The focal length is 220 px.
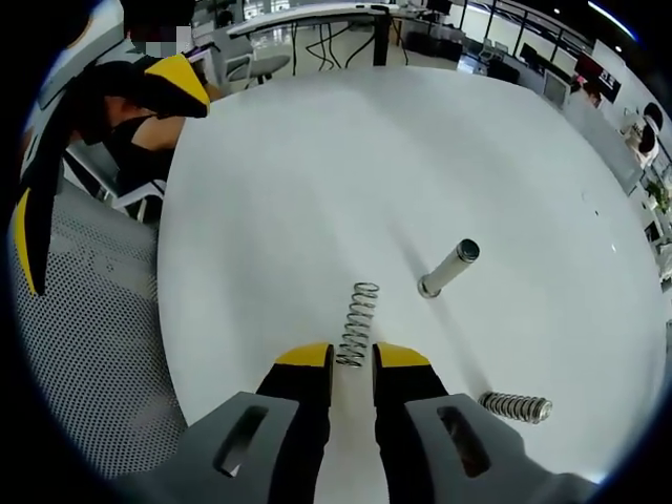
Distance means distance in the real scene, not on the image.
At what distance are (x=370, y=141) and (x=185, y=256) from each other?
0.21 metres

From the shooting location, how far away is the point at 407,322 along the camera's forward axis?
0.433ft

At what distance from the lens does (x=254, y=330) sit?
5.06 inches

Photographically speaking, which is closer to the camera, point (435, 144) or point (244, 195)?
point (244, 195)

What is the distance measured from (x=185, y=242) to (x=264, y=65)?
6.654ft

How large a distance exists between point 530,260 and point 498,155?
0.15 m

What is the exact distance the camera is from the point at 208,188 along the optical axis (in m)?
0.19

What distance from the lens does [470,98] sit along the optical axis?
12.28 inches

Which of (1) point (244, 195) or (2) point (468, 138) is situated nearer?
(1) point (244, 195)

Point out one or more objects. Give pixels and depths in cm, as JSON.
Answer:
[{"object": "loose coiled steel spring", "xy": [358, 321], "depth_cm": 13.3}, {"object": "short bare metal pin", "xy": [445, 269], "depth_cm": 10.9}]

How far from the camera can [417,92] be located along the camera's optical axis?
0.967 feet

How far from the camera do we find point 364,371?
4.64 inches

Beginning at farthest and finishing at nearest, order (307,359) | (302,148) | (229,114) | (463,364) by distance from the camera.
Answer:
(229,114)
(302,148)
(463,364)
(307,359)

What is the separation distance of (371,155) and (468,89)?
0.38m

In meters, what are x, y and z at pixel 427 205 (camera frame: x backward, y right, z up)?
(-0.176, 0.070, 0.035)

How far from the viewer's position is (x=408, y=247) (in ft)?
0.52

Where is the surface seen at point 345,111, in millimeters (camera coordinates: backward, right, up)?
(-249, 1, 174)

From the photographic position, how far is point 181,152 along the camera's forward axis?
0.738 ft
